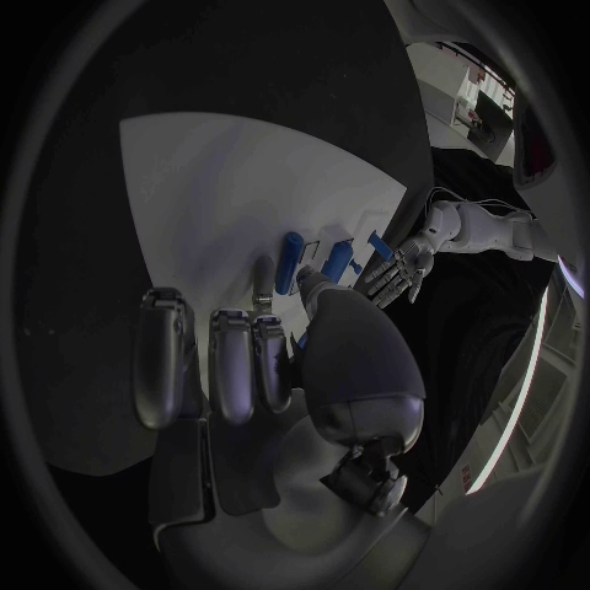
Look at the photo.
Compute the depth of the surface at (x=250, y=114) in camera coordinates.
Answer:
It's about 6.4 cm away.
which is deeper the surface at (x=149, y=204) or the surface at (x=342, y=235)
Answer:
That would be the surface at (x=342, y=235).
How far off is the surface at (x=268, y=187) from whoever took this picture?
Answer:
Close to 9.9 cm.
